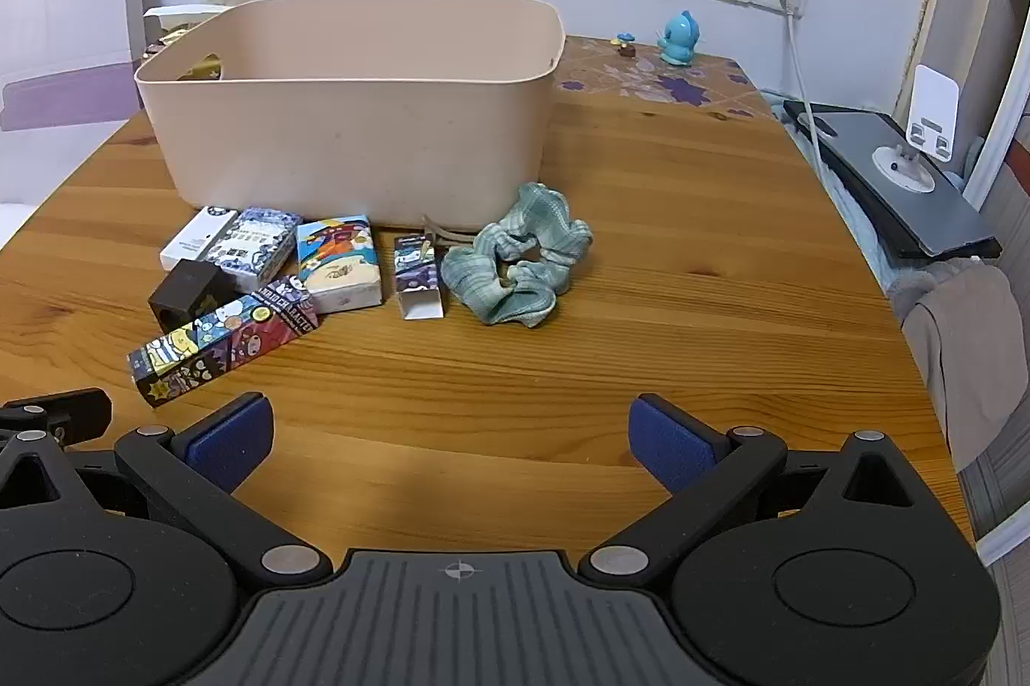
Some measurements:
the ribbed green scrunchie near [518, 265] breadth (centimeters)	7.9
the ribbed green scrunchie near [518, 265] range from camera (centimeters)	32.6
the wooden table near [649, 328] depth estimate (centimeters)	31.7
